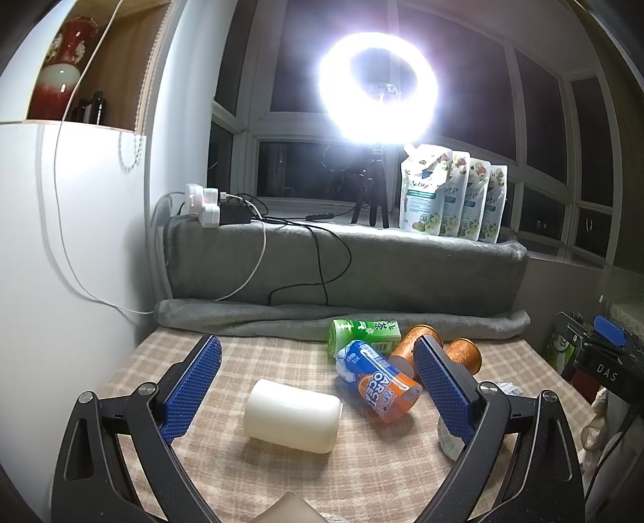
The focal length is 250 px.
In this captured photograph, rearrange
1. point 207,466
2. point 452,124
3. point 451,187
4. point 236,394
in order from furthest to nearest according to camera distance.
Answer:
1. point 452,124
2. point 451,187
3. point 236,394
4. point 207,466

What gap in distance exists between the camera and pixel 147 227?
44.4cm

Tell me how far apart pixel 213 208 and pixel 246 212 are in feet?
0.211

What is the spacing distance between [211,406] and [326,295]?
11.29 inches

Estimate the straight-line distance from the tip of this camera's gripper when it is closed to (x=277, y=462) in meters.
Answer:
0.203

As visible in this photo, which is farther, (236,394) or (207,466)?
(236,394)

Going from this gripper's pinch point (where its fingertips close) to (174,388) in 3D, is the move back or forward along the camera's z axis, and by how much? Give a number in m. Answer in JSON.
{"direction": "back", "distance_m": 0.061}

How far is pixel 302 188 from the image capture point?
3.994ft

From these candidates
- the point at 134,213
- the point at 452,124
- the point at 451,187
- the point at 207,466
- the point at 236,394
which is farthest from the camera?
the point at 452,124

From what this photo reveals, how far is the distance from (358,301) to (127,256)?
47.6 centimetres

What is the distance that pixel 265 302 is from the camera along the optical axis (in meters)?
0.486

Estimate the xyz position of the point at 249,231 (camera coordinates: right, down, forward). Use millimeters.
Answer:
(-126, -66, 446)

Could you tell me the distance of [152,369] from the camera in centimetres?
31.4

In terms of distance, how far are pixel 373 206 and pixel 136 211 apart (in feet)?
1.684

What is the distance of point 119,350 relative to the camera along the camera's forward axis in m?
0.347

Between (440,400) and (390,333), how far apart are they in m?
0.331

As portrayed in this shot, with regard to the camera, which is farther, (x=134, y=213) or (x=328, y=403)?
(x=134, y=213)

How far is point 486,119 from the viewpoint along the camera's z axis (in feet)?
3.394

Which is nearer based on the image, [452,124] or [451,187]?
[451,187]

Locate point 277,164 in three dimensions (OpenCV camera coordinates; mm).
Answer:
(-205, -524, 1171)

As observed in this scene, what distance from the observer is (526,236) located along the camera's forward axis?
3.973 feet

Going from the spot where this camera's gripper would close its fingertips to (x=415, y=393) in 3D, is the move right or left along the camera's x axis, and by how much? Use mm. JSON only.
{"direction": "right", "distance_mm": 127}

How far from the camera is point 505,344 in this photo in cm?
42.7

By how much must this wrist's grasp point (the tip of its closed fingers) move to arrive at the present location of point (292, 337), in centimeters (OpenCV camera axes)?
(-4.7, 9.5, 32.0)

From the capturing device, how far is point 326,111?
1.045 m

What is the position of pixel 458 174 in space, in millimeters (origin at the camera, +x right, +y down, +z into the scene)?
(358, -236, 526)

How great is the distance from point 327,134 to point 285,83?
354mm
